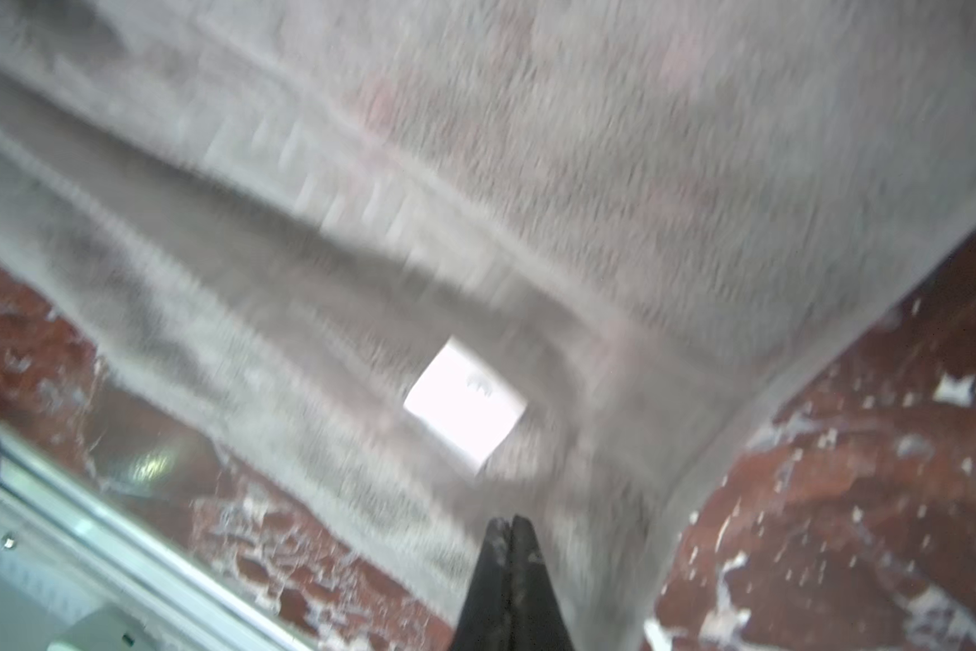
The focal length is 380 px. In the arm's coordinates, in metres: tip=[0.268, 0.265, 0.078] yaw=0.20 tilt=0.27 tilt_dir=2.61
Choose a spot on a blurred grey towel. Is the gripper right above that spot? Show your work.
Blurred grey towel: at (621, 154)
Where the gripper would land: (535, 396)
Error right in the picture ~ 0.027 m
Error up in the picture ~ 0.087 m
Picture right, in the arm's axes = (cos(yaw), sin(yaw)) = (cos(0.20), sin(0.20)) = (0.980, 0.199)
Picture up, in the arm's axes = (-sin(yaw), cos(yaw)) = (-0.199, 0.980)
Move = error right * picture right + error up * picture up = 0.027 * (0.980, 0.199) + 0.087 * (-0.199, 0.980) = (0.009, 0.091) m
Target = tip + move = (0.268, 0.265) + (0.009, 0.091) = (0.277, 0.356) m
Distance to move = sqrt(0.009**2 + 0.091**2) = 0.091 m
Lined up (within 0.02 m)? 0.091 >= 0.02, so no
